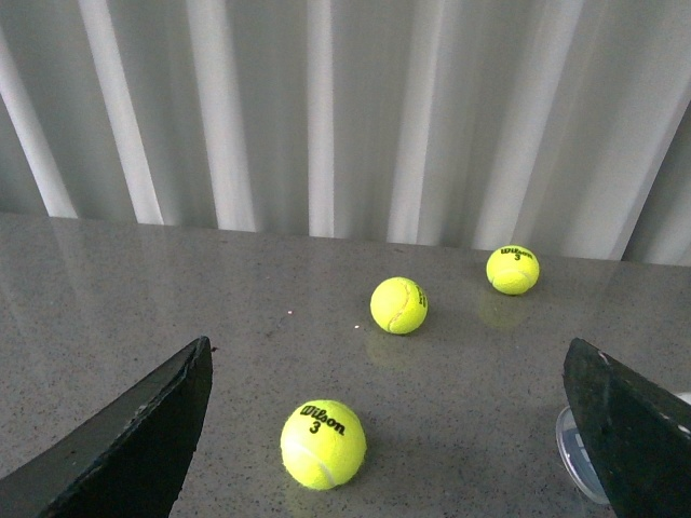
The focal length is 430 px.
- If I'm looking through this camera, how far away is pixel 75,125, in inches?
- 26.5 in from the camera.
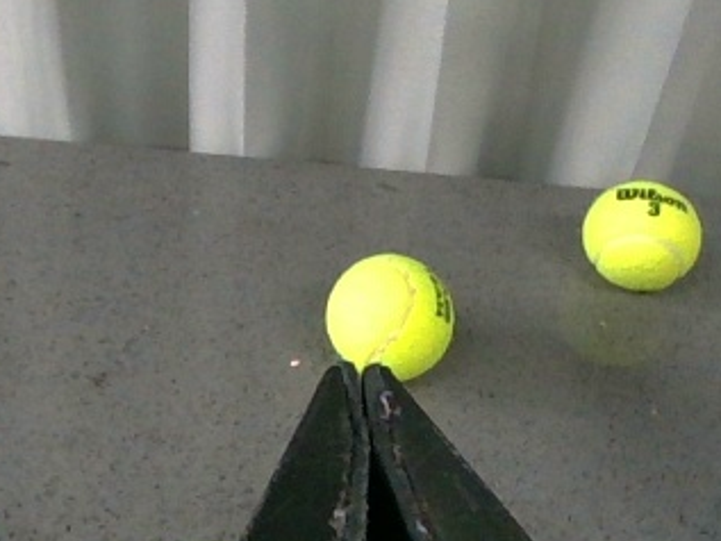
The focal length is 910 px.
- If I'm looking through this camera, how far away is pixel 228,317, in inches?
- 20.7 in from the camera.
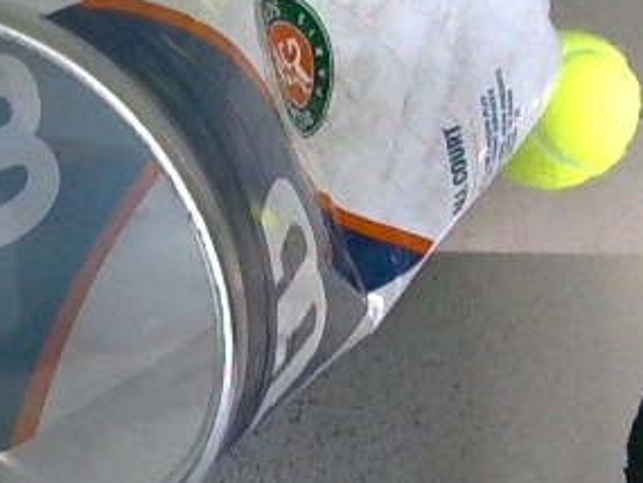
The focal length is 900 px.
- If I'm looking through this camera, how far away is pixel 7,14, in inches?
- 4.0 in from the camera.
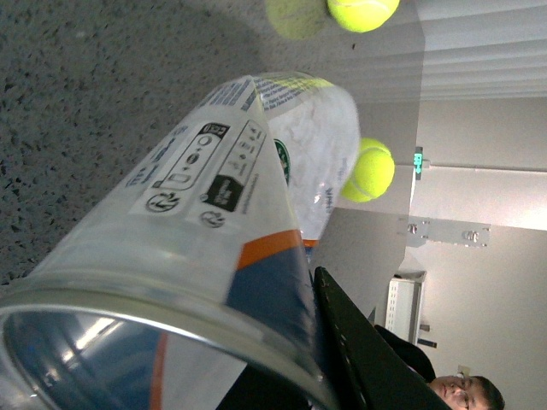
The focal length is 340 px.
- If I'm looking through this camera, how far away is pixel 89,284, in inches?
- 2.5 in from the camera.
